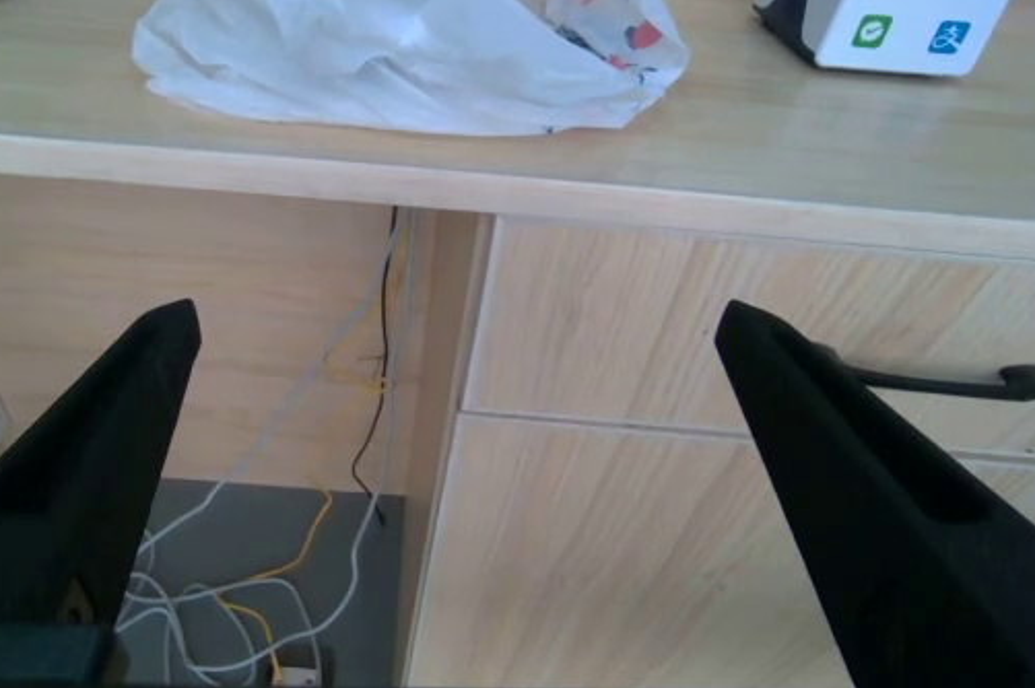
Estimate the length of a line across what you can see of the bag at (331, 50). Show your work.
Actual size ≈ 27.6 cm
Endpoints: (135, 50), (687, 50)
Apparent size = 687 - 135 = 552 px
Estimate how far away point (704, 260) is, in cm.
31.9
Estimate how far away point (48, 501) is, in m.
0.085
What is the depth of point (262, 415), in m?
1.154
